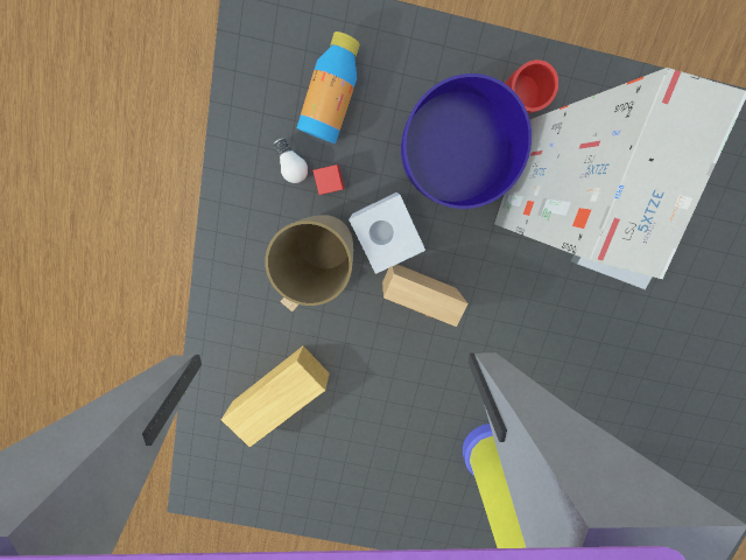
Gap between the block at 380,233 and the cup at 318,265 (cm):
0.8
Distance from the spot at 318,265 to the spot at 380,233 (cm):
10.2
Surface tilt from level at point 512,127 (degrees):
87
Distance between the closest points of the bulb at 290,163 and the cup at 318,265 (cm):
4.4
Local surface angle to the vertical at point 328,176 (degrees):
90
